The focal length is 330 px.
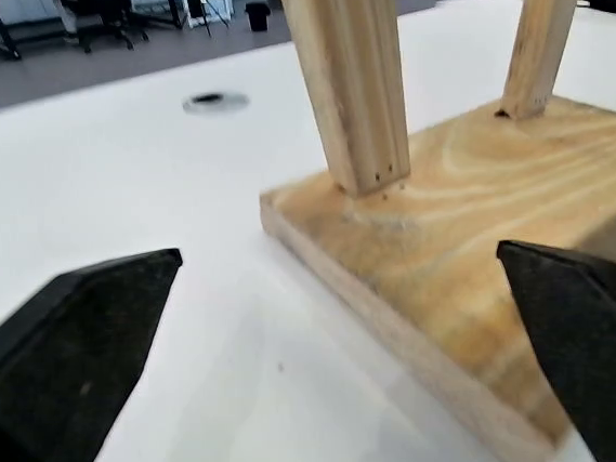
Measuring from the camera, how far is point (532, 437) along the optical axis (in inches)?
3.52

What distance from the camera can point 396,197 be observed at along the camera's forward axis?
0.174 metres

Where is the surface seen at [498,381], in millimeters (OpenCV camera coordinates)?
(58, 46, 98)

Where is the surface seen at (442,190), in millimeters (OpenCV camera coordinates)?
(73, -22, 175)

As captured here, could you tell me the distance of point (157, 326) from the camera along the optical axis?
86mm

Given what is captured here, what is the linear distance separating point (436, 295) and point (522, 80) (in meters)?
0.188

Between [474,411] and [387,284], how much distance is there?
0.051 meters

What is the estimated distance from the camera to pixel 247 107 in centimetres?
34.6

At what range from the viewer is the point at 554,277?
7.1 centimetres

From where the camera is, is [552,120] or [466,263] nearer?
[466,263]

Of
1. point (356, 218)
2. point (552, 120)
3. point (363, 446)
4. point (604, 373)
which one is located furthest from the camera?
point (552, 120)

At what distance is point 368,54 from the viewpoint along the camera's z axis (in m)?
0.145

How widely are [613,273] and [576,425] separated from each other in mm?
32

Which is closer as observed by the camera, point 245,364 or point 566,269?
point 566,269

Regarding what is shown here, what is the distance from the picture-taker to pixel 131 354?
0.075 m

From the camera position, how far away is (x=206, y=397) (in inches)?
4.73

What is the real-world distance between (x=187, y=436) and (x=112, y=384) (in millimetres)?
57

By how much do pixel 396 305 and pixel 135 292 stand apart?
0.284ft

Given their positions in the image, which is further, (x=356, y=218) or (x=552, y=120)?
(x=552, y=120)

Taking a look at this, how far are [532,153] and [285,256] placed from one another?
163 mm

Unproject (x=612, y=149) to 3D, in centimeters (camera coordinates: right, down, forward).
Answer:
(18.7, -5.0, 19.5)

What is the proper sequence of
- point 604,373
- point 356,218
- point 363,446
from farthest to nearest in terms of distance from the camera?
point 356,218 > point 363,446 > point 604,373

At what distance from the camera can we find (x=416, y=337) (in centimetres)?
11.5
